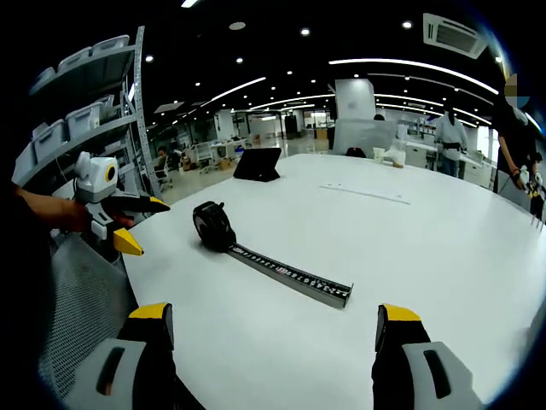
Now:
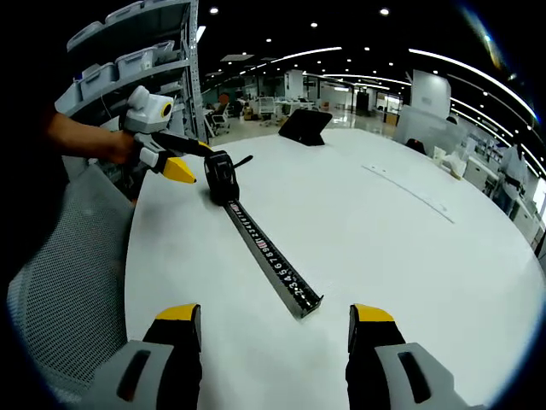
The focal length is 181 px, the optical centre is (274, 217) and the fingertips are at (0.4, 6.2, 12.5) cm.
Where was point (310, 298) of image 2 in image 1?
[344, 290]
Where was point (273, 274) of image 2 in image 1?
[306, 288]
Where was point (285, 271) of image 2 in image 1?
[314, 281]
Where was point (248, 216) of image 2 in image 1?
[256, 253]
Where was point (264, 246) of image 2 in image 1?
[285, 271]
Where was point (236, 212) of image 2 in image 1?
[242, 253]
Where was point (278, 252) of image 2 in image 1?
[300, 271]
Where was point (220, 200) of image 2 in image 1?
[220, 248]
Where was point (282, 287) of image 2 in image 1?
[318, 293]
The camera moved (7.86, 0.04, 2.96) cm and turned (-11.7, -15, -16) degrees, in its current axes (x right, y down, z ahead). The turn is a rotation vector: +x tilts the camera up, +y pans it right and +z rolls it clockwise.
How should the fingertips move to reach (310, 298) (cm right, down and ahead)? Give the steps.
Match in image 1: (344, 290)
Lens distortion: large, but it mostly cancels out here
Without the rotation = (344, 290) rotated by (11.7, 15, 16) degrees = (377, 280)
Disparity in x = 377 - 310 = 67 px
Pixels from centre = 377 - 274 = 103 px
Depth = (focal length · move right - pixels from centre · move ahead) / disparity = (181 · 7.86 - 103 · 2.96) / 67 = (1422.66 - 304.88) / 67 = 1117.78 / 67 = 16.7 cm
Right of the camera ≈ 3.6 cm
Down from the camera ≈ 8.1 cm
From the fingertips = (right, down, depth) - fingertips = (3.6, 8.1, 16.7) - (0.4, 6.2, 12.5) = (3.2, 1.9, 4.2) cm
Between the fingers? no
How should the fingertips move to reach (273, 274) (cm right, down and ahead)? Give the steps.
Match in image 1: (306, 288)
Lens distortion: small
Without the rotation = (306, 288) rotated by (11.7, 15, 16) degrees = (337, 264)
Disparity in x = 337 - 273 = 64 px
Pixels from centre = 337 - 274 = 63 px
Depth = (focal length · move right - pixels from centre · move ahead) / disparity = (181 · 7.86 - 63 · 2.96) / 64 = (1422.66 - 186.48) / 64 = 1236.18 / 64 = 19.3 cm
Right of the camera ≈ -0.1 cm
Down from the camera ≈ 6.3 cm
From the fingertips = (right, down, depth) - fingertips = (-0.1, 6.3, 19.3) - (0.4, 6.2, 12.5) = (-0.5, 0.1, 6.8) cm
Between the fingers? no
